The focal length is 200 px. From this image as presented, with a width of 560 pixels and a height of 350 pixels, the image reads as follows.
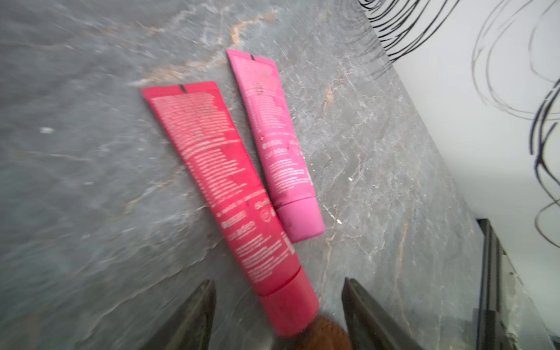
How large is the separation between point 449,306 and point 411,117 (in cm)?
27.0

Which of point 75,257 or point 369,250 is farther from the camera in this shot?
point 369,250

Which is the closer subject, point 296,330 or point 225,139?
point 296,330

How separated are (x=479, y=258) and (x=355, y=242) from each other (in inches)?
12.26

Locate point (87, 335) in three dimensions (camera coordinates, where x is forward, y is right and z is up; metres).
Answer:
(0.078, -0.076, -0.059)

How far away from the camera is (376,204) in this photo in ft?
0.689

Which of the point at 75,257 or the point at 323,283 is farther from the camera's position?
the point at 323,283

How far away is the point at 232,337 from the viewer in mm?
105

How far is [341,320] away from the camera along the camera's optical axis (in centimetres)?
14.5

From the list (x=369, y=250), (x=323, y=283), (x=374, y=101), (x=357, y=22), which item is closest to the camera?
(x=323, y=283)

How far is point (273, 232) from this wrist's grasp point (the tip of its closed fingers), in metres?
0.025

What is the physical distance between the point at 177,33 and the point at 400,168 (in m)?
0.281

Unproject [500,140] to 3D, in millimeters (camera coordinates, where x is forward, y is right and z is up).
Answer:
(347, 394, 60)

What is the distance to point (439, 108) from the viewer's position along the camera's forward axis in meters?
0.379

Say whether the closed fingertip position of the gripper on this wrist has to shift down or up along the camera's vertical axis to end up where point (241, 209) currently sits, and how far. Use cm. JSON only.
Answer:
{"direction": "up", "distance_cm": 3.4}

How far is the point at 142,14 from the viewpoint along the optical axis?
0.130 meters

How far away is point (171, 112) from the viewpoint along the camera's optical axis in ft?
0.370

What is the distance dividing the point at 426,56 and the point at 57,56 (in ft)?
1.611

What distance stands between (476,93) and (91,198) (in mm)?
522

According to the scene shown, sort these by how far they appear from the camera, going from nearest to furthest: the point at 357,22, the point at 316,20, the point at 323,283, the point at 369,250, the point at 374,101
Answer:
the point at 323,283 < the point at 369,250 < the point at 316,20 < the point at 374,101 < the point at 357,22

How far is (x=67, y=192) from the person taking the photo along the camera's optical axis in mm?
86

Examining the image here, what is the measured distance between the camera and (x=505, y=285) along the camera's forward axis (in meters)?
0.327

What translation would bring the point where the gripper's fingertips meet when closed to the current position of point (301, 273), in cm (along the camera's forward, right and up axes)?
(1.4, 1.3, 0.0)

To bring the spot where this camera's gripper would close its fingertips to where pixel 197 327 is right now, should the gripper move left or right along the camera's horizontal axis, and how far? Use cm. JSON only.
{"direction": "left", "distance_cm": 3.1}

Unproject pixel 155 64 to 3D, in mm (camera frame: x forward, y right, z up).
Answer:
(125, -79, 67)

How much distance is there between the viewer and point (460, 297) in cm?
24.9

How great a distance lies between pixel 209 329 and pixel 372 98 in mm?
303
